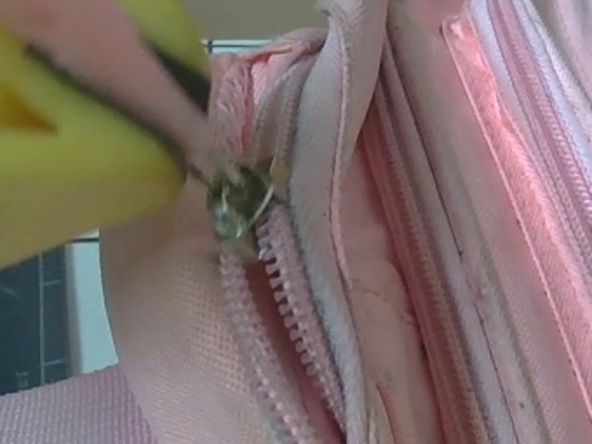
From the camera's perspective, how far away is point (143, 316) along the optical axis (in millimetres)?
98

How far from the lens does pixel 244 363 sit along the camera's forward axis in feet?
0.28

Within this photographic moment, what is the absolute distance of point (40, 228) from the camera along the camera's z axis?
76mm

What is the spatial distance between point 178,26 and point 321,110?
0.03 m

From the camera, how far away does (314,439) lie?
0.253 feet

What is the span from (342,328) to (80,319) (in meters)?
0.28

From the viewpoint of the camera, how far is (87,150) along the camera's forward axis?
69 millimetres

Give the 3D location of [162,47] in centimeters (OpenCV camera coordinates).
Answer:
(-1.3, -1.7, 7.2)

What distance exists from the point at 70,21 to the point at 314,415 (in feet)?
0.16

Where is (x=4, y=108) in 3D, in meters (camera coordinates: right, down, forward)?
(-0.026, -0.010, 0.066)

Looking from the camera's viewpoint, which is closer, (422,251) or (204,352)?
(204,352)

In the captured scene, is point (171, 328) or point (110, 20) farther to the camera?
point (171, 328)

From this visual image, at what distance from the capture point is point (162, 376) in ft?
0.32

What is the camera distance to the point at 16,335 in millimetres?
327

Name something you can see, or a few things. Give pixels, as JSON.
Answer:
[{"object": "metal slider", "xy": [241, 199]}]

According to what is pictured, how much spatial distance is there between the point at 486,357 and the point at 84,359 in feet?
0.80

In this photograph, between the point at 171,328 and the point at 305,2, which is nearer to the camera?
the point at 171,328

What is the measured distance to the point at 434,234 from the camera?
0.452ft
